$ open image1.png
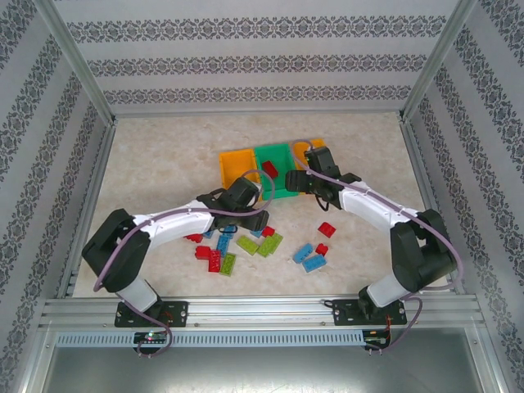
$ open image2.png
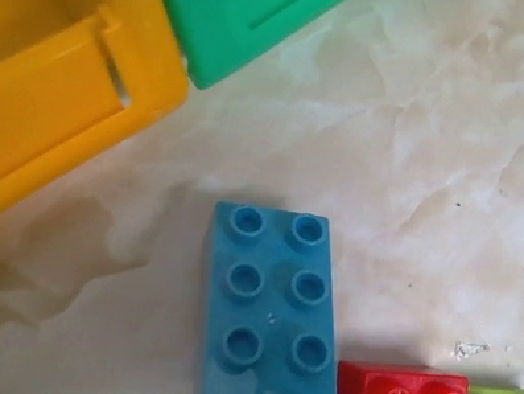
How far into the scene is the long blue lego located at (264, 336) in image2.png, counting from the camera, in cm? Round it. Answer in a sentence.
It's about 12cm away.

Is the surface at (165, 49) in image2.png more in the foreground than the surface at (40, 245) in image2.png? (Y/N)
Y

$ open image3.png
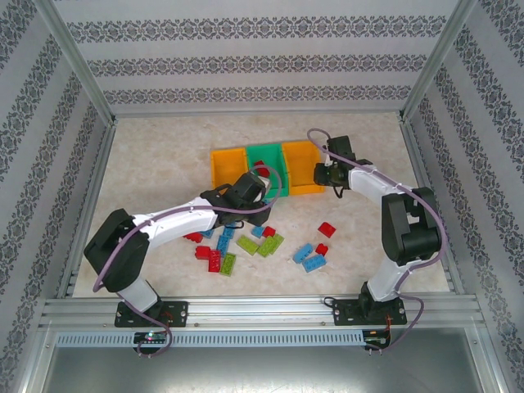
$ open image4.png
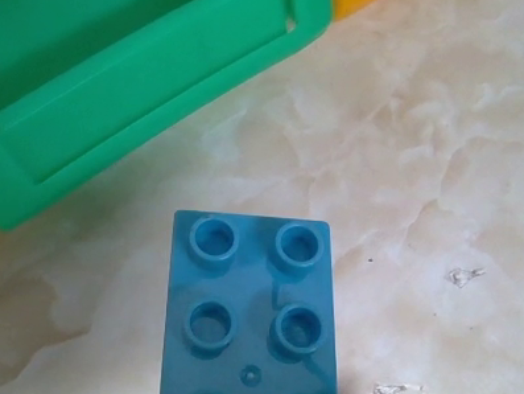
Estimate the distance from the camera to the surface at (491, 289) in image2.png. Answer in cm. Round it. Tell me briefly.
Maybe 17cm.

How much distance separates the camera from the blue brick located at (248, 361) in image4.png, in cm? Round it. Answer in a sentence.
That's 9cm.

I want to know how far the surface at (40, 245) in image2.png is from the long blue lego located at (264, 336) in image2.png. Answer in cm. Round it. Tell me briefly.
Straight line: 7cm.

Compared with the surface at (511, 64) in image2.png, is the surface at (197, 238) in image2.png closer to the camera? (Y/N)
Y

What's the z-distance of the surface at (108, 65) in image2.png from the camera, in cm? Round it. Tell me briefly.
11cm or so.

